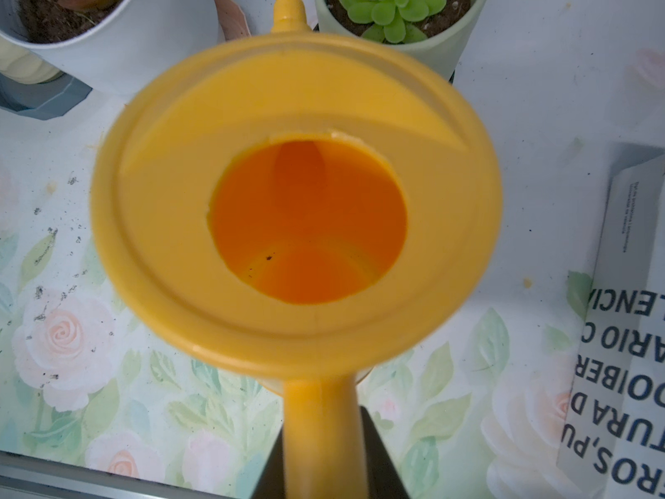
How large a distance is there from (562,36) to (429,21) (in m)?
0.16

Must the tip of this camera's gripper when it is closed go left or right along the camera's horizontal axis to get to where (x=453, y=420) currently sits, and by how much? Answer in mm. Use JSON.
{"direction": "right", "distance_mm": 101}

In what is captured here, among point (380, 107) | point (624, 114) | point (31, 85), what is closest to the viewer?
point (380, 107)

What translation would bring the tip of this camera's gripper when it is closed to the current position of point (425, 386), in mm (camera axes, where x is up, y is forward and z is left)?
(-52, 138, -80)

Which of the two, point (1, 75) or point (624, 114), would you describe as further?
point (1, 75)

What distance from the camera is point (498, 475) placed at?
221mm

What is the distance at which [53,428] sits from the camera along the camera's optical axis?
0.25 m

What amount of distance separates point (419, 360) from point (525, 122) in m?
0.21

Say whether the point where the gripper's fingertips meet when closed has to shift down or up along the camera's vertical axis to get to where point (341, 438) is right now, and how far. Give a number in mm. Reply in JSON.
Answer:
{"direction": "up", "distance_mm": 21}

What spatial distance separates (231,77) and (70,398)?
342 mm

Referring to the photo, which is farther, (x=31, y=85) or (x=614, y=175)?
(x=31, y=85)

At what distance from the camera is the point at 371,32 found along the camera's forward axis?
179 millimetres

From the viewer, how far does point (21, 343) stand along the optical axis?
0.26 metres

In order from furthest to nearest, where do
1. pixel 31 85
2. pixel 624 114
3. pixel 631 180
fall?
pixel 31 85 → pixel 624 114 → pixel 631 180

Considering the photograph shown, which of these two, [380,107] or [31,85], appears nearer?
[380,107]

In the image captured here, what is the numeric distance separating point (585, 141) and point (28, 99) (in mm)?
532

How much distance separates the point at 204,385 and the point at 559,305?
30.7cm

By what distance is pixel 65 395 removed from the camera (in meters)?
0.25

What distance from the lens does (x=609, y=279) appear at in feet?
0.72

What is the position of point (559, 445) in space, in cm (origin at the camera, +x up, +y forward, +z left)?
(-14.2, 22.1, -17.5)

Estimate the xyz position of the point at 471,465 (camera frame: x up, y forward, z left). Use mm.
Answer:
(-160, 224, -110)

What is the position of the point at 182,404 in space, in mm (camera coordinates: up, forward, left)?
(-131, 244, 137)

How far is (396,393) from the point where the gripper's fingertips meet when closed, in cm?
16.1

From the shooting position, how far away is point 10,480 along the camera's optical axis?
0.817 feet

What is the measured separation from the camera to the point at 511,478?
0.22 m

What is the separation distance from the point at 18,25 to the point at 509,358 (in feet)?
1.35

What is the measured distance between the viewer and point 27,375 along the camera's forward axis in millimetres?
258
